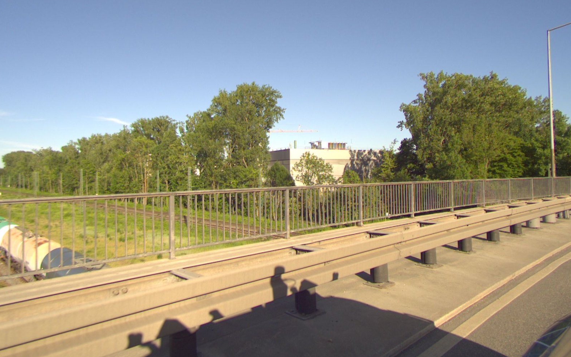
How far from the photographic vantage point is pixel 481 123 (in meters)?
72.2

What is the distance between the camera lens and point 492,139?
68.1m

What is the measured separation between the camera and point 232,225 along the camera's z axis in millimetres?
70238

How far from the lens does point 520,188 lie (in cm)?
1591

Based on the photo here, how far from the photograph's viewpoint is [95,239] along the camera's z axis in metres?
52.9

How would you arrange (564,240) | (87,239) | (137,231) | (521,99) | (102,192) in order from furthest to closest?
(521,99) > (137,231) > (87,239) > (564,240) > (102,192)

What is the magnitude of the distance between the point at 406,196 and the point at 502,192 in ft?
22.2

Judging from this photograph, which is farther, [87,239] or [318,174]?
[318,174]

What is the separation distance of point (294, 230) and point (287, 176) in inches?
734

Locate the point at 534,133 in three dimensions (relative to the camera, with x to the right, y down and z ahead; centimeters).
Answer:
(4954, -868, 7551)

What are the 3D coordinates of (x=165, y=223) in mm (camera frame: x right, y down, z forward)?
(-23422, 8303, 68158)

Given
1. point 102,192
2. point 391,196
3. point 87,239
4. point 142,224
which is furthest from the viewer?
point 142,224

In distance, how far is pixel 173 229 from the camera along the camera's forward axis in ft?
202

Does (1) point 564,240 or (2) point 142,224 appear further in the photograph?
(2) point 142,224

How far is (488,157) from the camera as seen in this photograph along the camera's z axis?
62.6 meters

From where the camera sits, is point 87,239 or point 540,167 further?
point 540,167

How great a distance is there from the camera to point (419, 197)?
10.7m

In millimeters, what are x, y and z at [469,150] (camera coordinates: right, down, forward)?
(33519, -5016, 68138)

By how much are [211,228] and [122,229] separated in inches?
609

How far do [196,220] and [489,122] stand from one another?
5924 centimetres

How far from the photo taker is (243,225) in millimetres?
69823

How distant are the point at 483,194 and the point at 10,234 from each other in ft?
144

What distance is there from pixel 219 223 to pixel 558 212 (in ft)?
219
